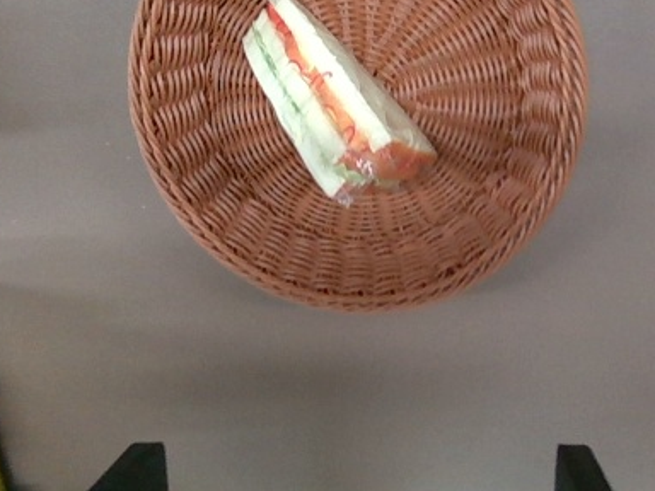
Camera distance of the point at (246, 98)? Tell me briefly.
The point at (246, 98) has a depth from the camera of 18.7 inches.

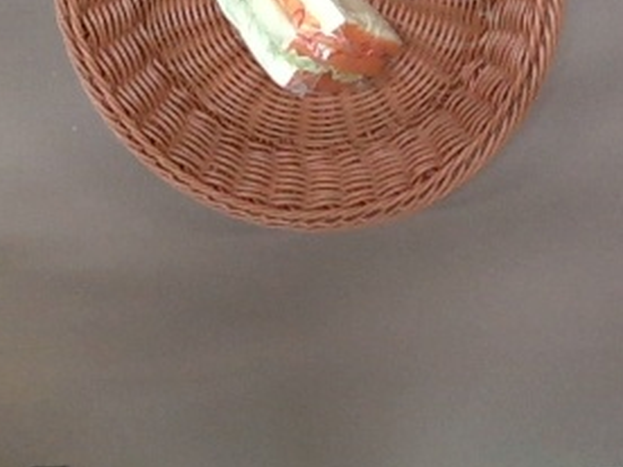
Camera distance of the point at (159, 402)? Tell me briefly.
The point at (159, 402) has a depth from the camera of 26.7 inches.

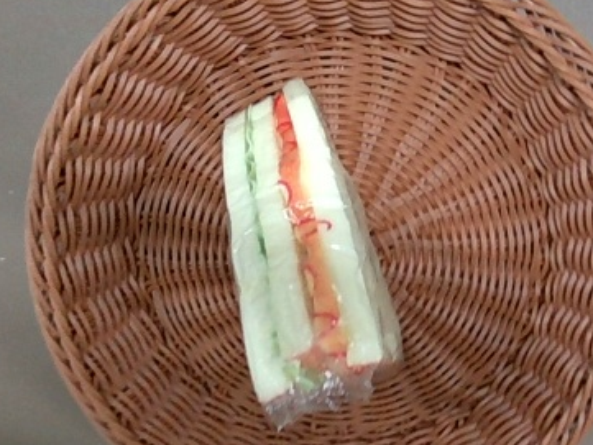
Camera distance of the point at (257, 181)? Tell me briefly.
The point at (257, 181) has a depth from the camera of 11.1 inches.

